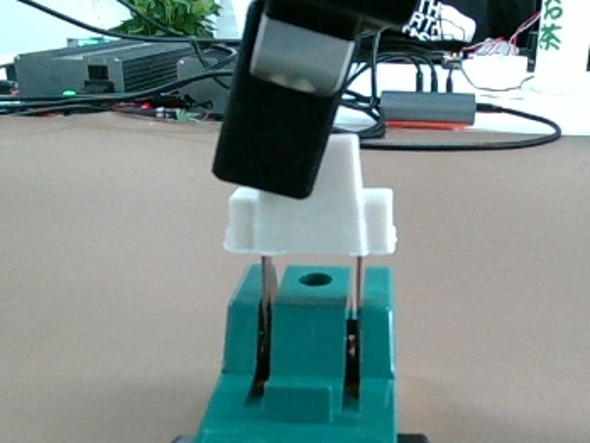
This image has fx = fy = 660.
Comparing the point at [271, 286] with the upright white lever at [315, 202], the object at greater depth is the point at [271, 286].
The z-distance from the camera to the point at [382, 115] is 61.7 cm.
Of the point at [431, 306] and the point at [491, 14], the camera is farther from the point at [491, 14].
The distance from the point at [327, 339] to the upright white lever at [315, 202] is 3.4 cm.
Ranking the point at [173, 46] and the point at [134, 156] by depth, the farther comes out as the point at [173, 46].
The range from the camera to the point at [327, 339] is 15.8 cm.
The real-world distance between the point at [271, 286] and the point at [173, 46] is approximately 69.9 cm.
